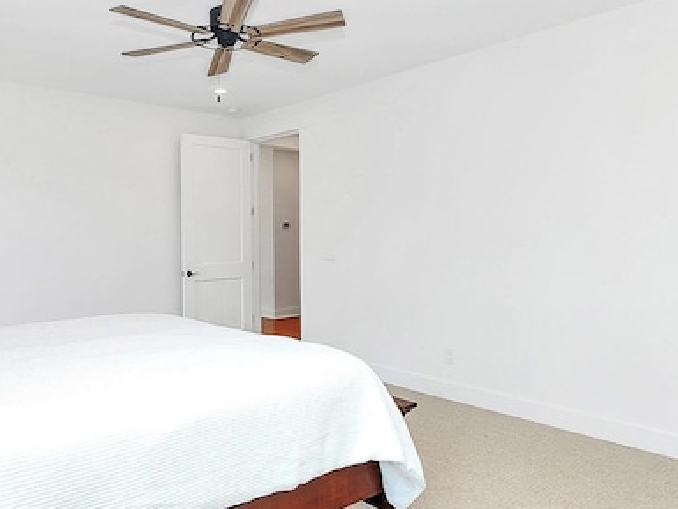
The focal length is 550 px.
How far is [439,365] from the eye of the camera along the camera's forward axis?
4.13m

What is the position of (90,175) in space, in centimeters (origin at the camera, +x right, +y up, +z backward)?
(-217, 69, -452)

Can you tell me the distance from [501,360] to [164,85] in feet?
10.9

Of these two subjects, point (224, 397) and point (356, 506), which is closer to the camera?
point (224, 397)

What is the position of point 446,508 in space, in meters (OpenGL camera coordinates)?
(0.45, -1.09, -2.45)

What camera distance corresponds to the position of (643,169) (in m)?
3.17

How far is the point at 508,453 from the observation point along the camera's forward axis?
3.10 metres

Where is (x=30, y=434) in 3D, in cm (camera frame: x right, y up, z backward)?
(-78, -46, -131)

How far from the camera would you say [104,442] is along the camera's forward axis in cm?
140

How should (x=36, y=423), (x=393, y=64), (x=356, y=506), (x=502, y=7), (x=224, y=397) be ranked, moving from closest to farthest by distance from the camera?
(x=36, y=423) → (x=224, y=397) → (x=356, y=506) → (x=502, y=7) → (x=393, y=64)

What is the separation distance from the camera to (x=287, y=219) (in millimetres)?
7961

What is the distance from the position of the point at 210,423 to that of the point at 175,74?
3.22 meters

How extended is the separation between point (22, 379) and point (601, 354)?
3.04 metres

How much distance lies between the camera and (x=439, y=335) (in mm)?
4119

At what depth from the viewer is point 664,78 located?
3080 millimetres

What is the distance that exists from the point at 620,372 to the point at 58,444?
119 inches

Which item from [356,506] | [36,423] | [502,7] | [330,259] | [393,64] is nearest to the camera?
[36,423]

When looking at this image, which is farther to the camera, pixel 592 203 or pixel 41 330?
pixel 592 203

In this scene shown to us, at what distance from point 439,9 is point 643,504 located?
259cm

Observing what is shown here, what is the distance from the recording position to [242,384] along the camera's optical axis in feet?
5.90

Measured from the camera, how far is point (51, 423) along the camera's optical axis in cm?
137

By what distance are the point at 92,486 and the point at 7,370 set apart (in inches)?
29.9

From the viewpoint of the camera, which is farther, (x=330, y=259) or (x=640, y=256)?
(x=330, y=259)
